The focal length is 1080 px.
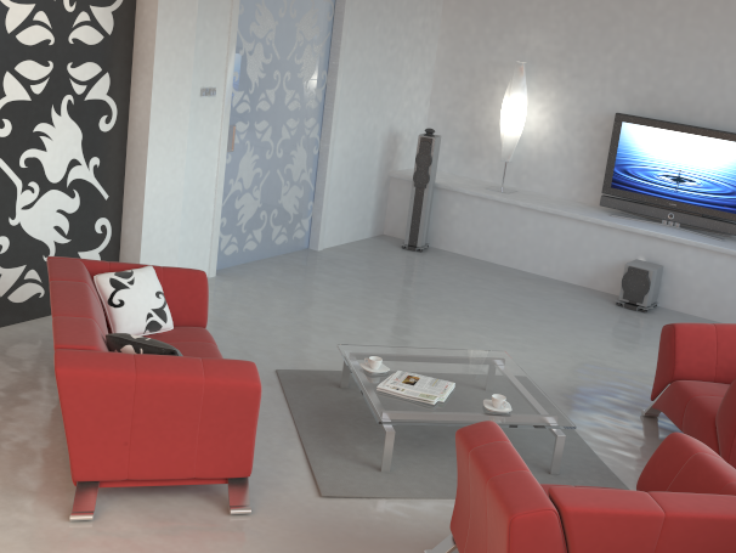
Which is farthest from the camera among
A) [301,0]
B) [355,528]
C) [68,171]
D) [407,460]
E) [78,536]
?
[301,0]

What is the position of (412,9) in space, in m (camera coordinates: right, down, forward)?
(0.43, -2.58, 10.35)

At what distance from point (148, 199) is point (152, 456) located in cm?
305

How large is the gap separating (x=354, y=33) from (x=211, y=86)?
1.94 meters

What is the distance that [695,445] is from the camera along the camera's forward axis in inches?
184

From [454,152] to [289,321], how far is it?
3.84 meters

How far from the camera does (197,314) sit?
20.8 ft

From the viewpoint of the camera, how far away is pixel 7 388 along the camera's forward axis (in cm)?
611

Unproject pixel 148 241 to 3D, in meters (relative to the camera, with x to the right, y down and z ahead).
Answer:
(-1.57, -0.25, 7.71)

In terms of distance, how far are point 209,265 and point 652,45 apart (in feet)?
14.7

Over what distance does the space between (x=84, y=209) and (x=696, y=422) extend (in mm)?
4213

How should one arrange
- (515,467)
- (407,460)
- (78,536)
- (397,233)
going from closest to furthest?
(515,467)
(78,536)
(407,460)
(397,233)

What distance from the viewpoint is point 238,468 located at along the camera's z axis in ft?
16.6

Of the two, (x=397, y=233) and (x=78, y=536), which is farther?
(x=397, y=233)

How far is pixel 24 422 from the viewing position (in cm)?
570

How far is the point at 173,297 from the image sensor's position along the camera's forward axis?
629 cm

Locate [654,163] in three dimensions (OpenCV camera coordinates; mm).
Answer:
(2581, -1020, 9680)

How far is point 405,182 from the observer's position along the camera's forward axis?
1070 centimetres

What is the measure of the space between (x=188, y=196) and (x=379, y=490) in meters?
3.60

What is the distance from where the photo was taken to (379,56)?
1006 cm

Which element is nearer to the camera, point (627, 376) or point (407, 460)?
point (407, 460)

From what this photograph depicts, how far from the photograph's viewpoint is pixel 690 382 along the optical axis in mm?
6397

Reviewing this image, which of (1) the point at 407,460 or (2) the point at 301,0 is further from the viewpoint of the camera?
(2) the point at 301,0
